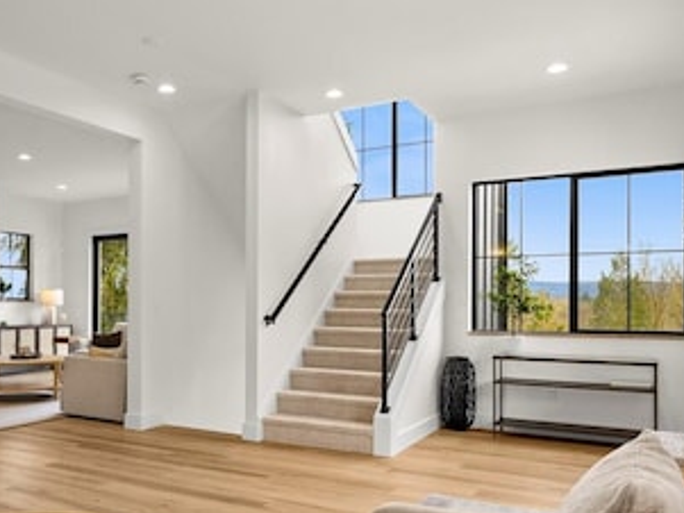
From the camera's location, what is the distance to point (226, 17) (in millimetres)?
4175

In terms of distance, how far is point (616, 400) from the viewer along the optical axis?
230 inches

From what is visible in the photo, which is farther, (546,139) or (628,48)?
(546,139)

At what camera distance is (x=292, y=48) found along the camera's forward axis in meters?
4.76

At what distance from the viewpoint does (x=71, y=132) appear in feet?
21.4

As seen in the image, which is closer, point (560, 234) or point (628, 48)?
point (628, 48)

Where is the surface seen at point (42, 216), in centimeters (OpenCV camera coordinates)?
(-474, -63, 1047)

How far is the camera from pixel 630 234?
19.8 ft

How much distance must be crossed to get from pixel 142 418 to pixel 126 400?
313 millimetres

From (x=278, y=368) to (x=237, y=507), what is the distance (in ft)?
7.39

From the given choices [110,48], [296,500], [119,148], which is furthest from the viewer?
[119,148]

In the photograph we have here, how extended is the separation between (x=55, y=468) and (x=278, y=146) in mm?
3184

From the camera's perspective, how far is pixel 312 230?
22.2 ft

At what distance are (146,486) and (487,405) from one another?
3.30 metres

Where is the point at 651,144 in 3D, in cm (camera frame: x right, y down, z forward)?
(238, -86, 594)

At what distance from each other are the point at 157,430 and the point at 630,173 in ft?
14.5

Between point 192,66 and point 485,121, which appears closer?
point 192,66

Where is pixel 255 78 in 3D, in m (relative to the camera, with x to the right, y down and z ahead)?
(-0.68, -1.34, 5.32)

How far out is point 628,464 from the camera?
43.8 inches

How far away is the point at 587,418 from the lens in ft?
19.4

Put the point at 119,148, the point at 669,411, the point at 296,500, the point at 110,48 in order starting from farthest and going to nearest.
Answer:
the point at 119,148, the point at 669,411, the point at 110,48, the point at 296,500

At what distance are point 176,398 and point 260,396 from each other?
98 cm

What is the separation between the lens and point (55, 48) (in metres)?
4.45
